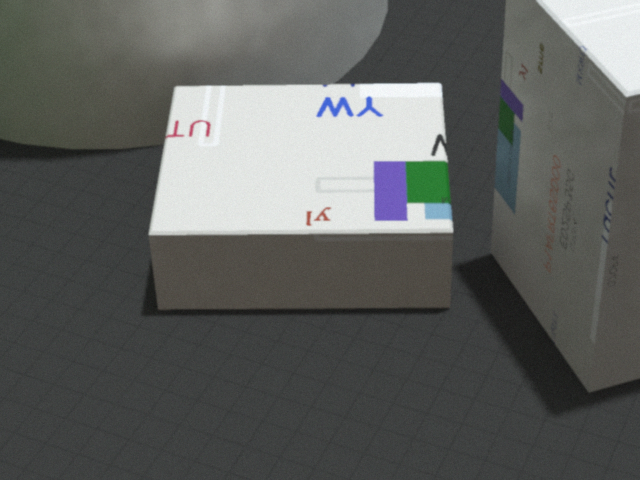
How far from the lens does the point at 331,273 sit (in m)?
0.412

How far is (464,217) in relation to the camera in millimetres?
452

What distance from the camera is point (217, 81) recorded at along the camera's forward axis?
47.7 cm

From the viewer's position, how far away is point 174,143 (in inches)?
17.19

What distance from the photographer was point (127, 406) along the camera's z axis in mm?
393

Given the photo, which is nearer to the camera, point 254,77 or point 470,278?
point 470,278

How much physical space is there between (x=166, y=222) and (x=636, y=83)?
140mm

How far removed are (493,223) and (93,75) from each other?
0.137 m

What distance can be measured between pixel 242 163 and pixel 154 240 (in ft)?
0.129

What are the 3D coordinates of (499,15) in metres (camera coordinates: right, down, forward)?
(0.067, -0.084, 0.545)

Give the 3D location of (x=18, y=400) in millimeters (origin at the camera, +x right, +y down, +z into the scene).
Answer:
(-82, 43, 396)

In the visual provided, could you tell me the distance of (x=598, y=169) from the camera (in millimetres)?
354

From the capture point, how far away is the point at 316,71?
1.646 ft

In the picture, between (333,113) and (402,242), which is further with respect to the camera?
(333,113)

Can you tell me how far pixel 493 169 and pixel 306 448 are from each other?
0.133 m

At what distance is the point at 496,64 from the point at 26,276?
7.35 inches

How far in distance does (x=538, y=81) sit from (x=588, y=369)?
7.7 cm

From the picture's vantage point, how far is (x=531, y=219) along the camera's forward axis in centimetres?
40.2

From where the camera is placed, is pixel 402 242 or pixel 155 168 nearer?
pixel 402 242

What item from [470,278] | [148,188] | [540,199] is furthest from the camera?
[148,188]

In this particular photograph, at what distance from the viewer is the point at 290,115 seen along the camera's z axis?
17.58 inches

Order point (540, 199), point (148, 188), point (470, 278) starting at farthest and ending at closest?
1. point (148, 188)
2. point (470, 278)
3. point (540, 199)

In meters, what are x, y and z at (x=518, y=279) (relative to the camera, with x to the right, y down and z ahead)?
(0.057, 0.011, 0.421)
